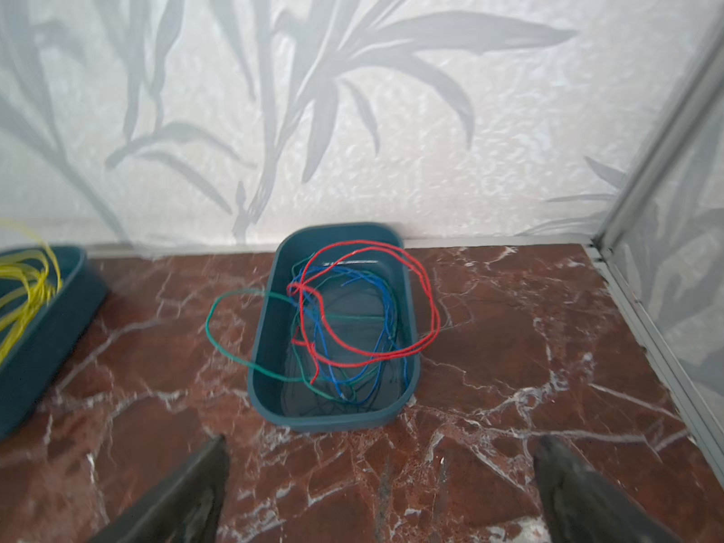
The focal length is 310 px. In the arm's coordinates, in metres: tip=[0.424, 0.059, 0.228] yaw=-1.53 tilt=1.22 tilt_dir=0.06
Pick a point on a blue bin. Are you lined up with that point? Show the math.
Blue bin: at (16, 383)
Going straight down, the gripper lands at: (387, 533)
Error right in the picture ≈ -0.379 m
Error up in the picture ≈ 0.115 m
Picture right, in the arm's axes = (cos(yaw), sin(yaw)) = (cos(-1.53), sin(-1.53)) = (0.041, -0.999)
Picture up, in the arm's axes = (-sin(yaw), cos(yaw)) = (0.999, 0.041)
Move = error right * picture right + error up * picture up = -0.379 * (0.041, -0.999) + 0.115 * (0.999, 0.041) = (0.099, 0.383) m
Target = tip + move = (0.424, 0.059) + (0.099, 0.383) = (0.523, 0.442) m
Length of the move = sqrt(0.099^2 + 0.383^2) = 0.396 m
Lined up (within 0.02 m)? 0.396 >= 0.02, so no
